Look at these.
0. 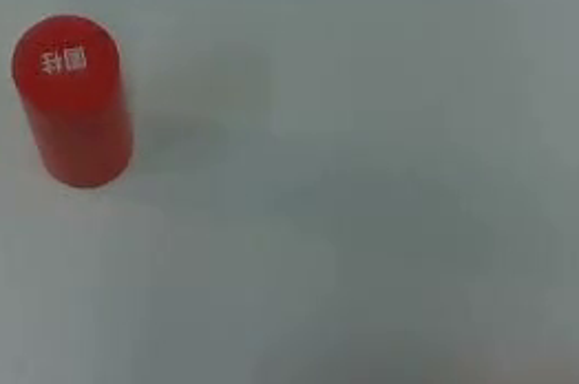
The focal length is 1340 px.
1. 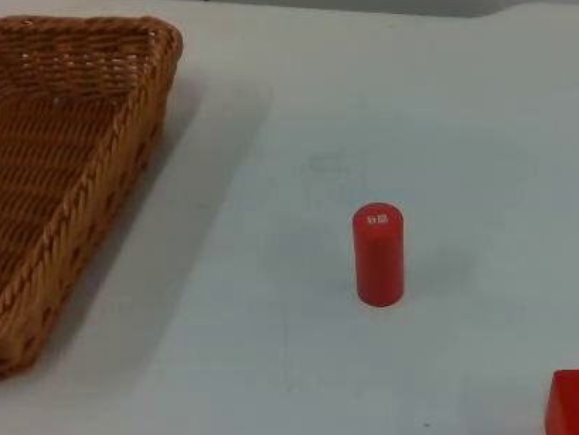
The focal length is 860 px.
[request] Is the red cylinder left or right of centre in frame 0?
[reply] left
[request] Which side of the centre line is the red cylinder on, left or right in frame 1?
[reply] right
